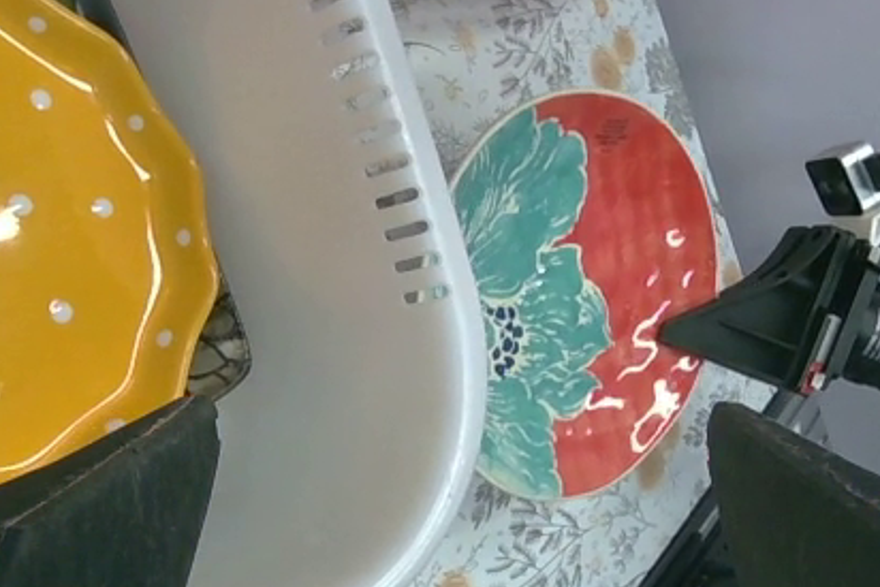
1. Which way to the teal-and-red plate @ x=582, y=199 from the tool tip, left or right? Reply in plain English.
Aligning the TCP with the teal-and-red plate @ x=582, y=199 requires a shift to the right.
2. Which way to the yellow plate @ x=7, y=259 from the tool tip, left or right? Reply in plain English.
Aligning the TCP with the yellow plate @ x=7, y=259 requires a shift to the left.
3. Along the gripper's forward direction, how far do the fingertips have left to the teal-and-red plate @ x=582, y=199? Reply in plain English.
In the gripper's forward direction, the gap from the tips to the teal-and-red plate @ x=582, y=199 measures 10.1 inches.
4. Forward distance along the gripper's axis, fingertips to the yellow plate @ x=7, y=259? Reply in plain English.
The remaining forward travel before the fingers are even with the yellow plate @ x=7, y=259 is 4.7 inches.
